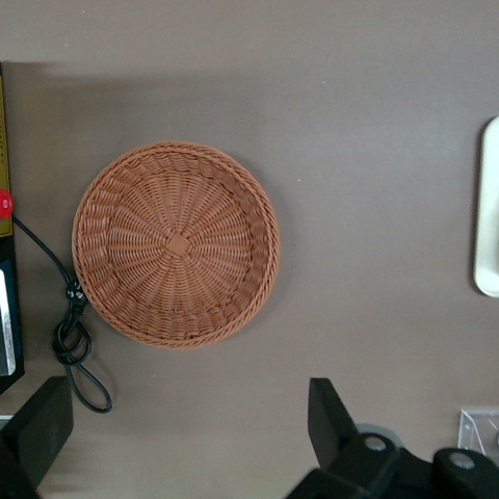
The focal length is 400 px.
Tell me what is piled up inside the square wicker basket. The wicker basket is round rather than square, and it is empty.
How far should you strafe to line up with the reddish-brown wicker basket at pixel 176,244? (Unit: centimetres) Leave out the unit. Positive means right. -6
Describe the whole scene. A round, woven reddish-brown basket sits empty on a plain greyish-beige surface. To its left is a black and yellow device with a red button and a bundled black cord, and a white object with rounded corners is partly visible at the right edge. Dark gripper parts show along the bottom, with a clear plastic item near the lower right corner.
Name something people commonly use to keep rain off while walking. An umbrella
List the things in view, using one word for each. Basket, cord, gripper, table
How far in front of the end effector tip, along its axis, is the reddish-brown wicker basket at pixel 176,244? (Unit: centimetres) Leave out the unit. 44
